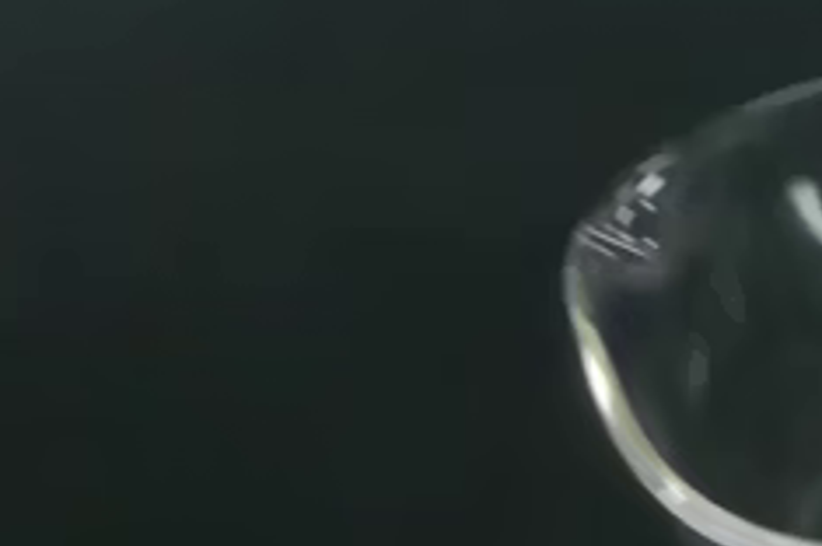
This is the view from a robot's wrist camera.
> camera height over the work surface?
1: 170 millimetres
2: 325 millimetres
2
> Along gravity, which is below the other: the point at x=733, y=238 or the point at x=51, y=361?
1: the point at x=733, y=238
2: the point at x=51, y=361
2
